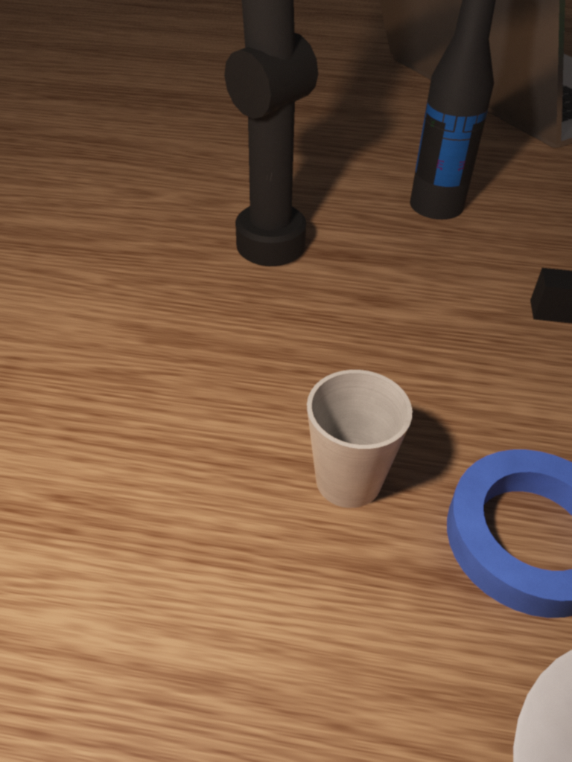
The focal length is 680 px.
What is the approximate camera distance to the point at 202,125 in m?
0.877

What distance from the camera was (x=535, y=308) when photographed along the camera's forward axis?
62.6 cm

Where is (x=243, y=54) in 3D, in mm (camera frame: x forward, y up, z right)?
(539, 258, -33)

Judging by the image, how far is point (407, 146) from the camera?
2.788ft

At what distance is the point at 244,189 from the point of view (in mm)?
773

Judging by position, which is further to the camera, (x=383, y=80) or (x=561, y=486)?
(x=383, y=80)

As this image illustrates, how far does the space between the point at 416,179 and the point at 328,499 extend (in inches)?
15.79

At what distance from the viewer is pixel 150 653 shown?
16.14 inches

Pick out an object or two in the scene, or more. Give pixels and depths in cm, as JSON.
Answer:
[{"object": "laptop", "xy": [513, 55], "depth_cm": 80.2}]

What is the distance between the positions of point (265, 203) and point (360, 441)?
26.1 centimetres

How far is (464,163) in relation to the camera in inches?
27.27

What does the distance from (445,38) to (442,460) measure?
63.9 cm

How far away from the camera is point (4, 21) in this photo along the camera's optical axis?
43.70 inches

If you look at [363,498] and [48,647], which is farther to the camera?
[363,498]

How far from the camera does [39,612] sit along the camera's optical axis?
42.6 cm

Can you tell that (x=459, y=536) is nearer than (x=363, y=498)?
Yes

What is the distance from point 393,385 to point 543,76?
532mm

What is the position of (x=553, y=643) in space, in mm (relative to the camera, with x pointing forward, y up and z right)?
(419, -162, 164)
